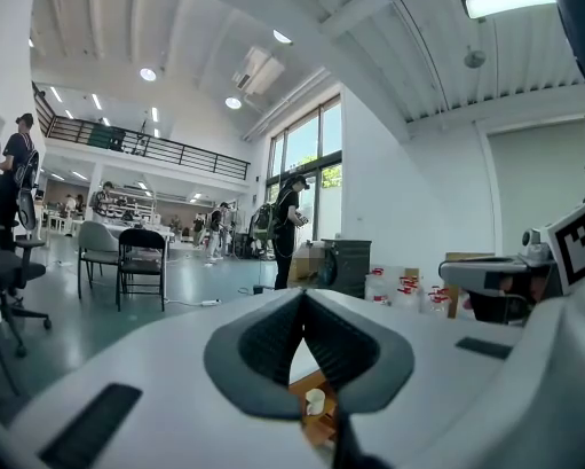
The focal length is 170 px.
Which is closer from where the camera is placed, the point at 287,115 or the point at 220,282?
the point at 220,282

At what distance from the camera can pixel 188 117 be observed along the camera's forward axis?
454.5 cm

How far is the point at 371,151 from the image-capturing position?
253.0cm

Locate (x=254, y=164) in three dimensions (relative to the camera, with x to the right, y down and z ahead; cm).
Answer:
(-143.7, -257.8, 603.8)

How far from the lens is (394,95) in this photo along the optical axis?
4.895ft

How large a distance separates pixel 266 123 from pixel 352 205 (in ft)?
14.49

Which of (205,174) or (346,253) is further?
(205,174)

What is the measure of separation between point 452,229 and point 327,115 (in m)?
3.88

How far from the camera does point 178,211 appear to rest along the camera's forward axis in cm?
606.5

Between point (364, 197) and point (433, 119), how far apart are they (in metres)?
1.59

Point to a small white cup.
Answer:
[314, 400]

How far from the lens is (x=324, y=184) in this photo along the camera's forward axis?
3815 mm

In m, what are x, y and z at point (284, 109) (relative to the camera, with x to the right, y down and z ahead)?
(-0.287, -3.787, 4.448)

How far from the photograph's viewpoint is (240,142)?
5.98m

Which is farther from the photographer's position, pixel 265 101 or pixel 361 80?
pixel 265 101

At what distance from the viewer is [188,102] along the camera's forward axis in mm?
4328

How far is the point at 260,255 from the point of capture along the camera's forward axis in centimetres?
493.3

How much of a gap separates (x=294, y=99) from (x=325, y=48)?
3926mm
